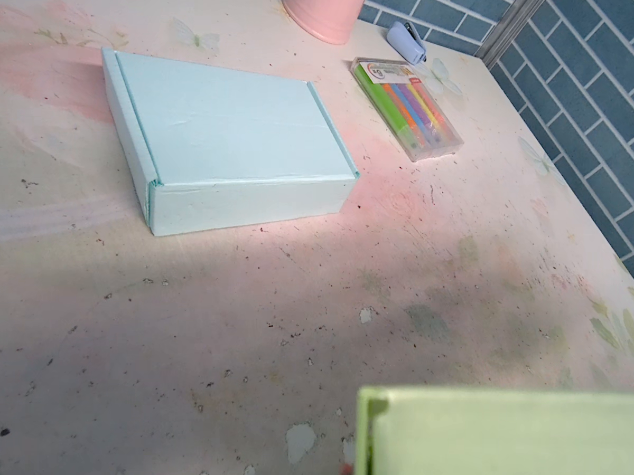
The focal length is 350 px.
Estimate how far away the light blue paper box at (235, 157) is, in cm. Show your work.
Physical size ≈ 11.2 cm
Edges: (224, 68), (244, 224)
Size in the image = √((244 − 224)² + (224 − 68)²) = 157 px
Distance from the camera = focal length × physical size / size in the image = 350 × 11.2 / 157 = 25.0 cm
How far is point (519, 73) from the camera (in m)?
0.749
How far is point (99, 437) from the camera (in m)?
0.172
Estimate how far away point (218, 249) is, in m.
0.247
